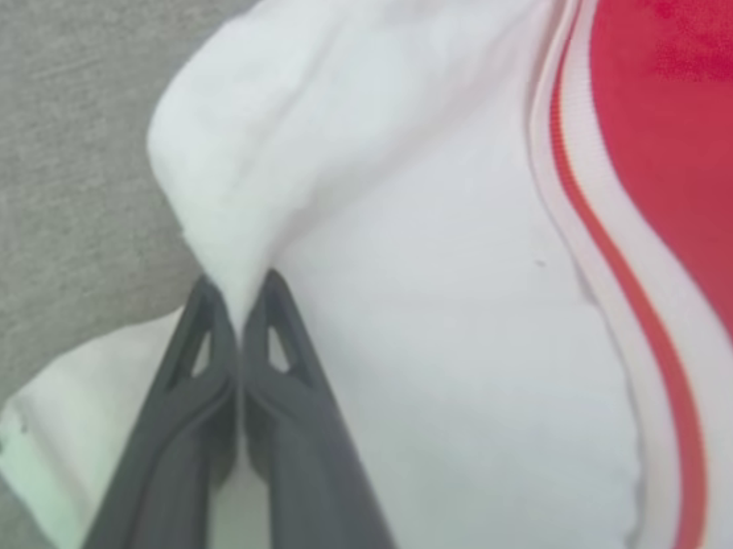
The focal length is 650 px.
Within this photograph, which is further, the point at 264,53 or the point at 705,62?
the point at 705,62

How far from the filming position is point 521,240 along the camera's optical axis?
0.426 feet

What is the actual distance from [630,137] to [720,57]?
0.028 meters

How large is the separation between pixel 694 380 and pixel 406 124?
0.071m

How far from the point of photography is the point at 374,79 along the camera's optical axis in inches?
4.37

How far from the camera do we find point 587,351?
125mm

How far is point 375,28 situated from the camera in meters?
0.112

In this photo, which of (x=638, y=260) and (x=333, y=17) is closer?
(x=333, y=17)

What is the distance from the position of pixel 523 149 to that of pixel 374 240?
0.038 meters

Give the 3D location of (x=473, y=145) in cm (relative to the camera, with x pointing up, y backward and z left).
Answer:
(2.5, -13.0, -2.0)

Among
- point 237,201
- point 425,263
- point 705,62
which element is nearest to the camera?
point 237,201

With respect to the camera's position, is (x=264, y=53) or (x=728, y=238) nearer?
(x=264, y=53)

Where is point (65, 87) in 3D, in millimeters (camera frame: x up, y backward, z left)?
(43, -138, 69)

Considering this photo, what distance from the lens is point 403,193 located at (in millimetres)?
123

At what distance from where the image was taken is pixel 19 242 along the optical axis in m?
0.128

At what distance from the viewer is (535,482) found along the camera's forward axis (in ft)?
0.391

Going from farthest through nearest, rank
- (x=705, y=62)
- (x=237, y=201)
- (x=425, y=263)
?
(x=705, y=62)
(x=425, y=263)
(x=237, y=201)

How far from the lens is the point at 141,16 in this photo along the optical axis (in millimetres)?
145

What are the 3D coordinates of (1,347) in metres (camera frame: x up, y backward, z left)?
(-0.015, -0.123, 0.074)

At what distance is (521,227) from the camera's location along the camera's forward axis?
0.130m

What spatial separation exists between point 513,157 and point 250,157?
0.057m

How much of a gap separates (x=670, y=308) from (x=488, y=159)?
0.148ft

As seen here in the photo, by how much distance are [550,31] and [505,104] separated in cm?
1.9
